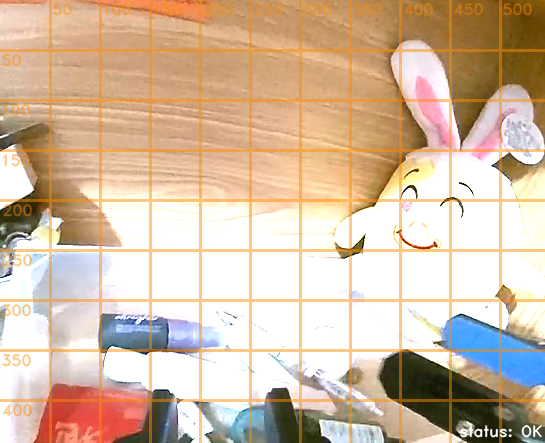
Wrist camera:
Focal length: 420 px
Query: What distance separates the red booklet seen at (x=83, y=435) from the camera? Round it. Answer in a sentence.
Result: The z-distance from the camera to the red booklet seen at (x=83, y=435) is 15 centimeters.
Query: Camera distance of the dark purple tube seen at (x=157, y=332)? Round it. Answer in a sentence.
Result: From where the picture was taken, the dark purple tube seen at (x=157, y=332) is about 25 centimeters away.
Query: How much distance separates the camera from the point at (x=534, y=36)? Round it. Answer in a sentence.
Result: Along the camera's viewing axis, the point at (x=534, y=36) is 36 centimeters out.
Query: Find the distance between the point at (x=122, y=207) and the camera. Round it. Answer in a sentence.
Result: Seen from the camera, the point at (x=122, y=207) lies at a depth of 34 centimeters.
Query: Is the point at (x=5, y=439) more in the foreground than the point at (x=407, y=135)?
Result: Yes
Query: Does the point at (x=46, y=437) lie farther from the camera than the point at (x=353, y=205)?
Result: No
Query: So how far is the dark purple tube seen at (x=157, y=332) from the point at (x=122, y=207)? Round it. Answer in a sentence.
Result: In the real scene, the dark purple tube seen at (x=157, y=332) and the point at (x=122, y=207) are separated by 13 centimeters, point to point.
